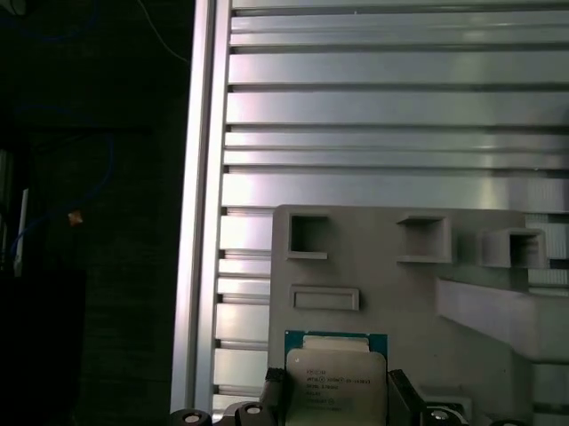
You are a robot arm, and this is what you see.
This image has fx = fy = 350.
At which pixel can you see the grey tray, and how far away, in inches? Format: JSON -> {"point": [373, 285], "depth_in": 11.8}
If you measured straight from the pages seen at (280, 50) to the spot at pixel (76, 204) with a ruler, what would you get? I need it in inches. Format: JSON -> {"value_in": null}
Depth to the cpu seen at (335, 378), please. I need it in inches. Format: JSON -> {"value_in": 5.1}
